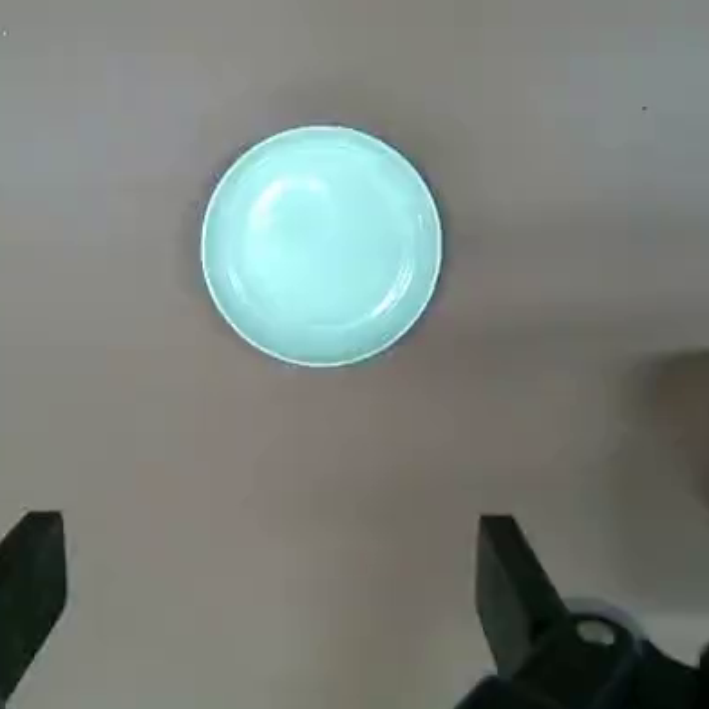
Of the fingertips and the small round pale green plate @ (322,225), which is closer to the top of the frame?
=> the small round pale green plate @ (322,225)
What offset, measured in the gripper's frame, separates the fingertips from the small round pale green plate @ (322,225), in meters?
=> right: 0.009 m, then up: 0.056 m, then forward: 0.445 m
